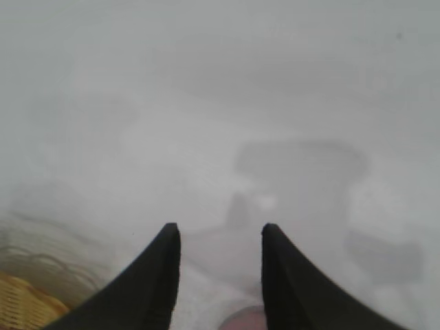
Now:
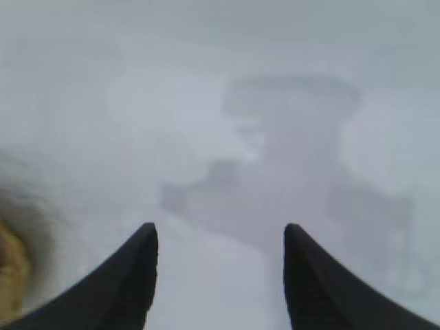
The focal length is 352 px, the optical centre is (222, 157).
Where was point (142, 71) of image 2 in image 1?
[225, 160]
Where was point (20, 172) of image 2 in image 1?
[87, 251]
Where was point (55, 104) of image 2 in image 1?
[132, 184]
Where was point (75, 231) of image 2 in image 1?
hidden
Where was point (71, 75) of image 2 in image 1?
[153, 158]
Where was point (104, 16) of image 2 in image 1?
[191, 105]
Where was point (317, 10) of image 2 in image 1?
[411, 115]
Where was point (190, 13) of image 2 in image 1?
[278, 108]
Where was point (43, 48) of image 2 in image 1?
[127, 130]
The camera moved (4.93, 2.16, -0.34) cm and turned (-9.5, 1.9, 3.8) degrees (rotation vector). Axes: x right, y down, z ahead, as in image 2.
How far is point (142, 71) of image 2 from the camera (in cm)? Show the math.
Match in image 1: (225, 160)
Lens distortion: small
With the camera's turn undone = (225, 160) rotated by (9.5, -1.9, -3.8) degrees = (212, 101)
Disparity in x = 212 - 142 = 70 px
Pixels from centre = 212 - 222 = -10 px
Depth = (focal length × move right - pixels from centre × move ahead) / disparity = (352 × 4.93 - (-10) × (-0.34)) / 70 = (1735.36 - 3.4) / 70 = 1731.96 / 70 = 24.7 cm
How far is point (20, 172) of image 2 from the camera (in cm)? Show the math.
Match in image 1: (87, 251)
Lens distortion: small
With the camera's turn undone = (87, 251) rotated by (9.5, -1.9, -3.8) degrees = (82, 200)
Disparity in x = 82 - 20 = 62 px
Pixels from centre = 82 - 222 = -140 px
Depth = (focal length × move right - pixels from centre × move ahead) / disparity = (352 × 4.93 - (-140) × (-0.34)) / 62 = (1735.36 - 47.6) / 62 = 1687.76 / 62 = 27.2 cm
